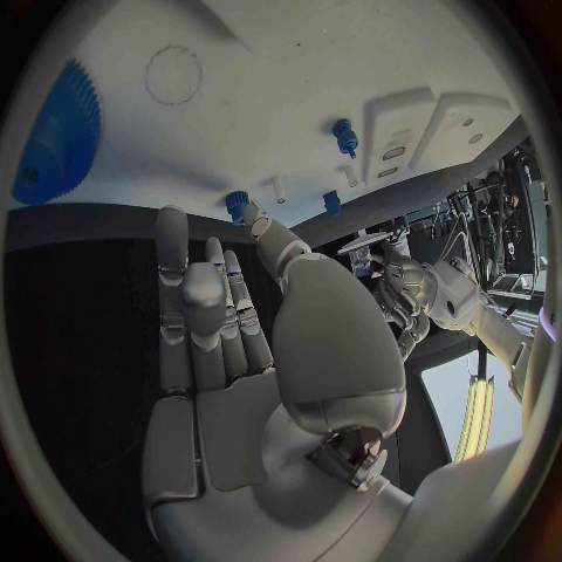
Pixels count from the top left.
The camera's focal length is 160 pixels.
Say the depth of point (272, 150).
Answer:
97 mm
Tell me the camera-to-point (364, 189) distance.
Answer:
195 mm
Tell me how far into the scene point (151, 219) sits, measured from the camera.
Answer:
123 mm
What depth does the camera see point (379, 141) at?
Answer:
90 mm
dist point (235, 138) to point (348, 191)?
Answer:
173 mm
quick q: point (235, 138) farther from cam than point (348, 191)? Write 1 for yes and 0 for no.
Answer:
0
